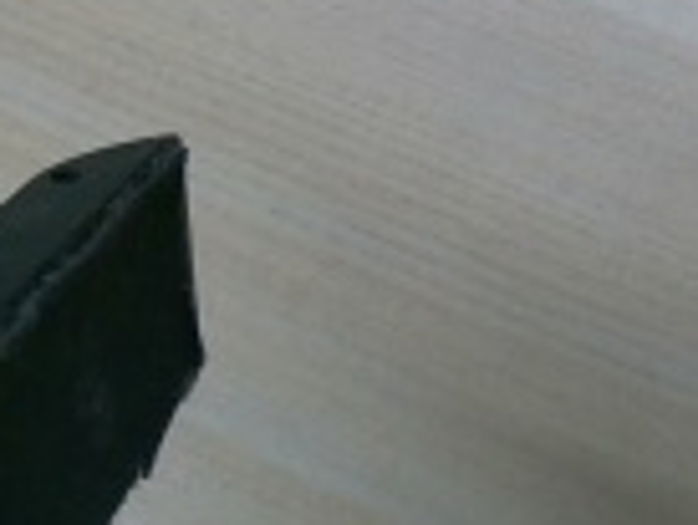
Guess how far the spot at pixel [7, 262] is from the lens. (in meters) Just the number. 0.078
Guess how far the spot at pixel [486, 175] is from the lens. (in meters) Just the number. 0.163
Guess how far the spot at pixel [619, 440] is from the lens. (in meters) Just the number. 0.150
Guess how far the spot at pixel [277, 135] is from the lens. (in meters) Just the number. 0.170
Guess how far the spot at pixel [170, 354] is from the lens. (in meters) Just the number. 0.094
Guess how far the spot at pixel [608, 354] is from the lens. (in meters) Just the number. 0.153
